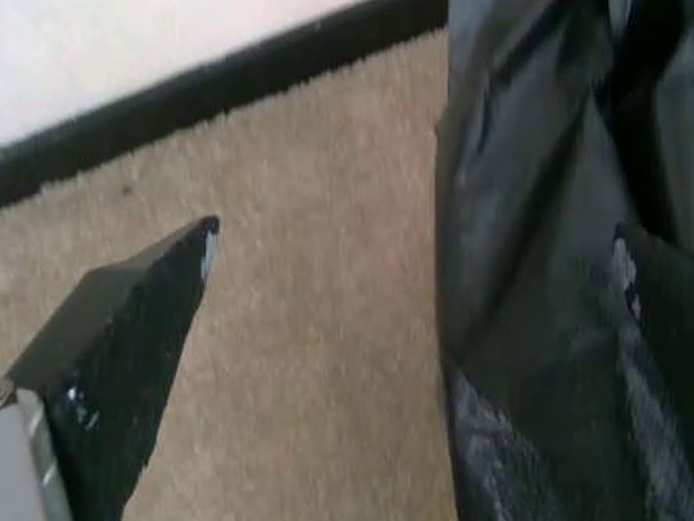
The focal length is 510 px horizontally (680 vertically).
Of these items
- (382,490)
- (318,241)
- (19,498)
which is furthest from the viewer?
(318,241)

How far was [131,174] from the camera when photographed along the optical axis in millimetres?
492

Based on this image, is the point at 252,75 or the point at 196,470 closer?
the point at 196,470

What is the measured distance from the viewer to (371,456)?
0.389 metres

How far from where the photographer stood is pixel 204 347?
43.3 cm

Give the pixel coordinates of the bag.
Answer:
(578,249)

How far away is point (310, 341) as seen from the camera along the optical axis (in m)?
0.426

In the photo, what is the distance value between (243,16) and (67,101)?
0.532ft

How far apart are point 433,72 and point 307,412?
0.273 m

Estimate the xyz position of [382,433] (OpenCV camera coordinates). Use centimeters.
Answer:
(2.9, 10.1, 39.4)

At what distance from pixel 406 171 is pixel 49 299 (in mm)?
336

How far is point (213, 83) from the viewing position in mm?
472

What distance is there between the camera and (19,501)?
6.4cm

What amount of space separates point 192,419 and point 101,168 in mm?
215

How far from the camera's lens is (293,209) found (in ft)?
1.530

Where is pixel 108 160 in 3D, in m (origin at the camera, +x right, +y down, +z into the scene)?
(-0.230, -0.073, 0.495)

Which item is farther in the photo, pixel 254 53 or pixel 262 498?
pixel 254 53

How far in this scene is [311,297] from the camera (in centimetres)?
43.9
